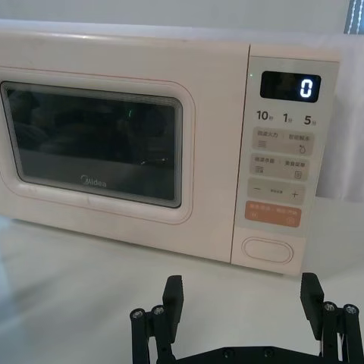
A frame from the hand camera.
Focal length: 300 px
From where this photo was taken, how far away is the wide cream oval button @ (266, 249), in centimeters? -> 33.6 cm
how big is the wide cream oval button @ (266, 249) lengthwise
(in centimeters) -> 5.7 cm
